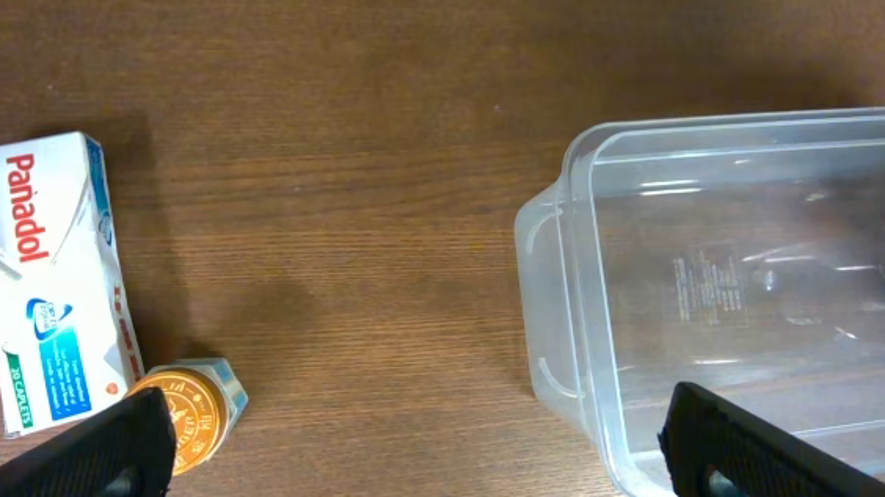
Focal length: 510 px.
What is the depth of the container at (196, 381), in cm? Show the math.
True span ≈ 3.7 cm
Edges: (173, 363), (217, 448)
Span in pixels = √((217 − 173)² + (448 − 363)²) = 96 px
Distance from the camera = focal length × true span / span in pixels = 510 × 3.7 / 96 = 19.7 cm
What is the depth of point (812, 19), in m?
0.327
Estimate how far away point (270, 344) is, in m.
0.249
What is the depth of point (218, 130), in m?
0.260
